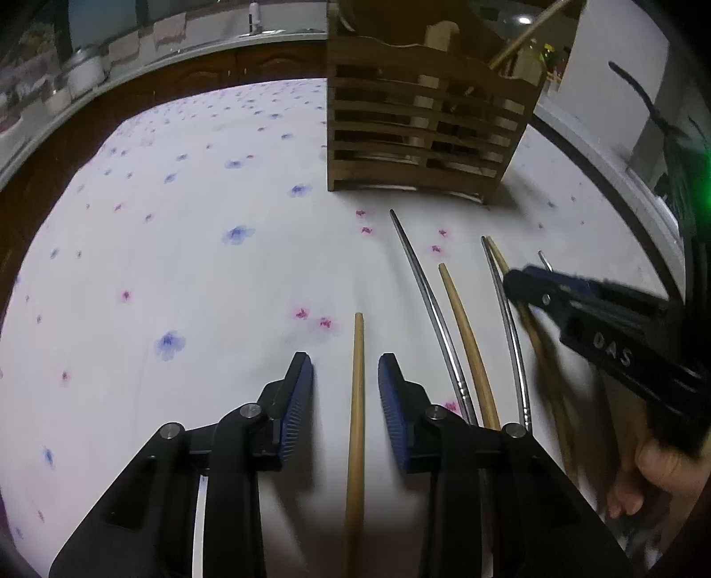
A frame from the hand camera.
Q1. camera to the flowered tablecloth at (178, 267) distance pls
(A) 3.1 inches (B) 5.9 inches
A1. B

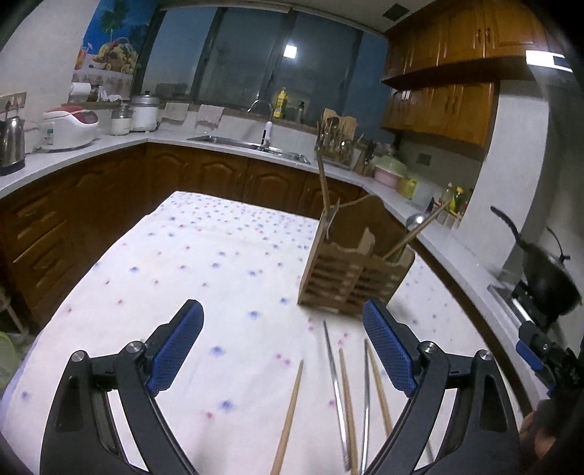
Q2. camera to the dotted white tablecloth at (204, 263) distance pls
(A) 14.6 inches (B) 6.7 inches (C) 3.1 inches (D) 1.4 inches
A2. A

